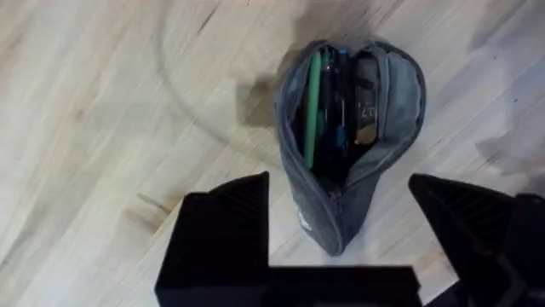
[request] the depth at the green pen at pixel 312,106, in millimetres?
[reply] The green pen at pixel 312,106 sits about 290 millimetres away.
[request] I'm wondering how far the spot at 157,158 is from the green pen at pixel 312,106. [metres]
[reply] It's about 0.193 metres.
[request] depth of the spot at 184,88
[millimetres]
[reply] 331 millimetres or so.
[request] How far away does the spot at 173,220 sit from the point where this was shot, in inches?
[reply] Estimated at 15.5 inches.
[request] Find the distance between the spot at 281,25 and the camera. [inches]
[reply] Somewhere near 12.0 inches.
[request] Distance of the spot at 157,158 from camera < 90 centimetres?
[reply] yes
